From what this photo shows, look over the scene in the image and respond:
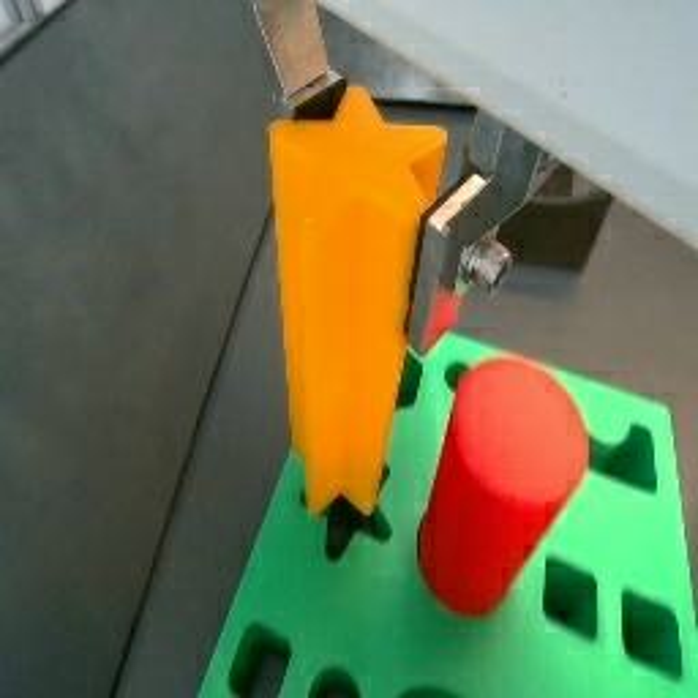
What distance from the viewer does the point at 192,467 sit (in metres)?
0.323

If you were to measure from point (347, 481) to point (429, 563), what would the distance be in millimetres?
55

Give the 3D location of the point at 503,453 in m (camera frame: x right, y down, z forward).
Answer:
(0.059, 0.028, 0.154)

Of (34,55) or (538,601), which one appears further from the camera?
(34,55)

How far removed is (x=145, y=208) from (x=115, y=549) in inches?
7.80

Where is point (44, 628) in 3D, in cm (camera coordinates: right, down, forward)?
(-16.1, 11.3, 23.0)

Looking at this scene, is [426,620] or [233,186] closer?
[426,620]

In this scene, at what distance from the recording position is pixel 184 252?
36.4cm

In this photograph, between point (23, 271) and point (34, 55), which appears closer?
point (23, 271)

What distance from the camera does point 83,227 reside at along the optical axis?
30.2 cm

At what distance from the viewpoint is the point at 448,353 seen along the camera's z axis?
1.010 feet

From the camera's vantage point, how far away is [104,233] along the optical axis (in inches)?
12.34

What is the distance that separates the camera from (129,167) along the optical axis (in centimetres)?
34.4

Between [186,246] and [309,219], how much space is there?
282 millimetres

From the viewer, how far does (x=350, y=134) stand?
129 mm

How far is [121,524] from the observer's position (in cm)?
27.3

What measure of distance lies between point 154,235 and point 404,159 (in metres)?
0.280

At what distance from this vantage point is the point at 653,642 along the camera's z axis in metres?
0.231

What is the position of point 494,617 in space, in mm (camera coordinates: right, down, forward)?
(80, 104, 221)

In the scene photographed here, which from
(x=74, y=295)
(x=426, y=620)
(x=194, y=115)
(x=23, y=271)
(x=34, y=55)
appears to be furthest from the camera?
(x=194, y=115)

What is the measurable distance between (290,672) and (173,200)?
11.60 inches

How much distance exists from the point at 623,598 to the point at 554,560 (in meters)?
0.038

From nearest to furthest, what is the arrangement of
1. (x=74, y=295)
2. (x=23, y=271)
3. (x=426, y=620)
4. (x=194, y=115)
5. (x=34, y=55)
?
(x=426, y=620)
(x=23, y=271)
(x=74, y=295)
(x=34, y=55)
(x=194, y=115)
